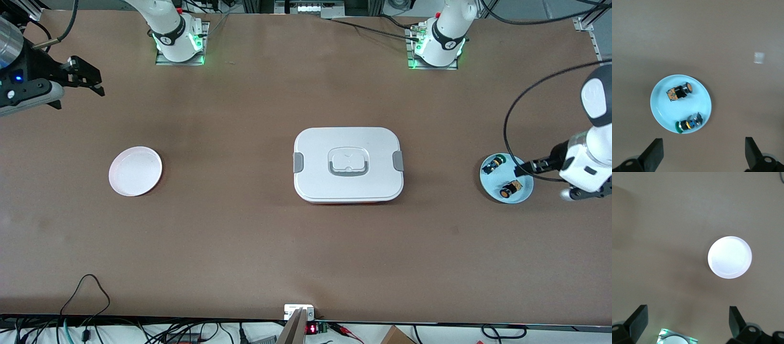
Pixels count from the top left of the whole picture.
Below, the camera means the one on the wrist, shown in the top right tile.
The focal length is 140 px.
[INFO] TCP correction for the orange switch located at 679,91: Left 3.5 inches / up 1.2 inches.
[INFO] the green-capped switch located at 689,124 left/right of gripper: Left.
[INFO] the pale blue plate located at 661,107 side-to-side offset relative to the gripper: Left 6.0 inches.
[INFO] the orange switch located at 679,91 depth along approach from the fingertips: 9.1 inches.
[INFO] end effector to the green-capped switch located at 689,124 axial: 9.3 inches.
